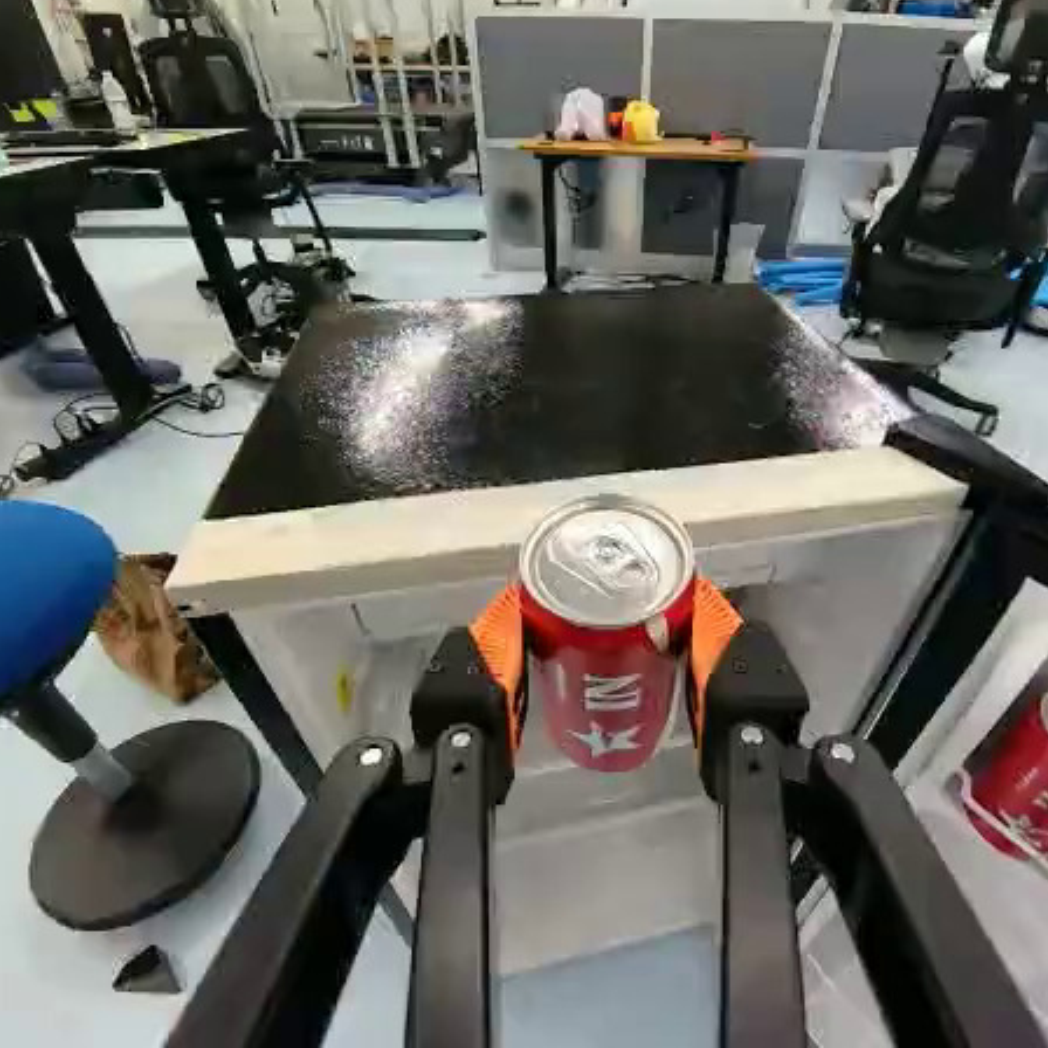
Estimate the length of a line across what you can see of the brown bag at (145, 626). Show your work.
True size ≈ 29.6 cm
Edges: (119, 556), (174, 701)
Size in pixels = sqrt((174 - 119)^2 + (701 - 556)^2) = 155 px
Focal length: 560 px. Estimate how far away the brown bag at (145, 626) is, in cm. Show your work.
Depth = focal length * true size / size in pixels = 560 * 29.6 / 155 = 106.9 cm
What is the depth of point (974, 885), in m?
0.35
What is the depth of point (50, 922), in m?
0.79
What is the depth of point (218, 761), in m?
0.91
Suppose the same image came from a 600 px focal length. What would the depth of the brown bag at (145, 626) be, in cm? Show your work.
Depth = focal length * true size / size in pixels = 600 * 29.6 / 155 = 114.6 cm
